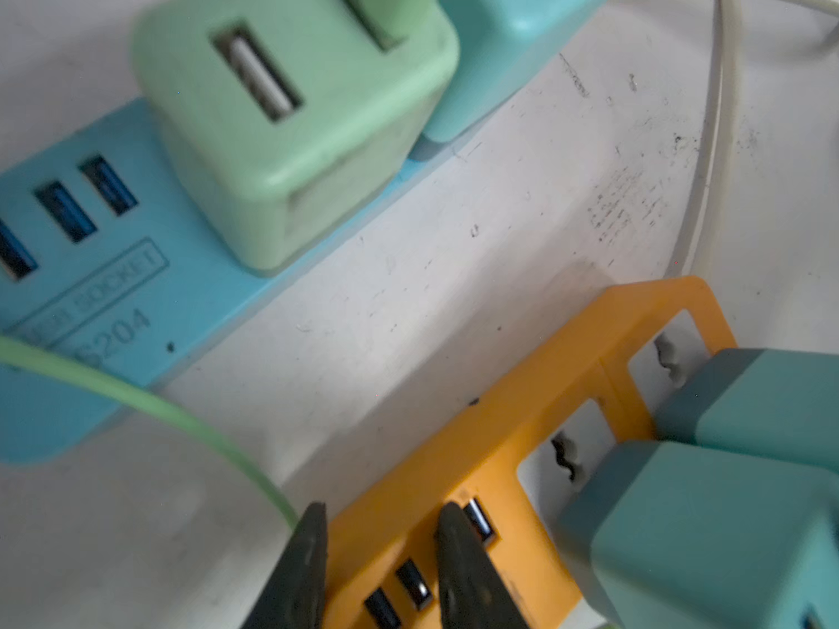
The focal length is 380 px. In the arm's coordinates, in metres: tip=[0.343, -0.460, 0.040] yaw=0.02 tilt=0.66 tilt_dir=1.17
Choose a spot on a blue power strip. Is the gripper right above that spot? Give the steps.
Blue power strip: pixel (79, 257)
Where the gripper would land: (375, 512)
Offset right in the picture ~ -0.067 m
Offset up in the picture ~ 0.057 m
Picture right, in the arm's axes = (cos(yaw), sin(yaw)) = (cos(0.02), sin(0.02)) = (1.000, 0.020)
Picture up, in the arm's axes = (-sin(yaw), cos(yaw)) = (-0.020, 1.000)
Move = offset right * picture right + offset up * picture up = -0.067 * (1.000, 0.020) + 0.057 * (-0.020, 1.000) = (-0.068, 0.056) m
New position = tip + move = (0.343, -0.460) + (-0.068, 0.056) = (0.275, -0.404) m
Distance to move = sqrt((-0.068)**2 + 0.056**2) = 0.088 m
Lined up (within 0.02 m)? 0.088 >= 0.02, so no
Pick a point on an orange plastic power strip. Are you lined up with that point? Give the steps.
Orange plastic power strip: pixel (462, 466)
Where the gripper would land: (375, 512)
Offset right in the picture ~ 0.023 m
Offset up in the picture ~ 0.011 m
Picture right, in the arm's axes = (cos(yaw), sin(yaw)) = (cos(0.02), sin(0.02)) = (1.000, 0.020)
Picture up, in the arm's axes = (-sin(yaw), cos(yaw)) = (-0.020, 1.000)
Move = offset right * picture right + offset up * picture up = 0.023 * (1.000, 0.020) + 0.011 * (-0.020, 1.000) = (0.023, 0.011) m
New position = tip + move = (0.343, -0.460) + (0.023, 0.011) = (0.366, -0.449) m
Distance to move = sqrt(0.023**2 + 0.011**2) = 0.025 m
Lined up (within 0.02 m)? 0.025 >= 0.02, so no
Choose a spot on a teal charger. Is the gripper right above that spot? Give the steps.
Teal charger: pixel (827, 410)
Where the gripper would land: (375, 512)
Offset right in the picture ~ 0.102 m
Offset up in the picture ~ 0.026 m
Picture right, in the arm's axes = (cos(yaw), sin(yaw)) = (cos(0.02), sin(0.02)) = (1.000, 0.020)
Picture up, in the arm's axes = (-sin(yaw), cos(yaw)) = (-0.020, 1.000)
Move = offset right * picture right + offset up * picture up = 0.102 * (1.000, 0.020) + 0.026 * (-0.020, 1.000) = (0.101, 0.028) m
New position = tip + move = (0.343, -0.460) + (0.101, 0.028) = (0.444, -0.432) m
Distance to move = sqrt(0.101**2 + 0.028**2) = 0.105 m
Lined up (within 0.02 m)? 0.105 >= 0.02, so no
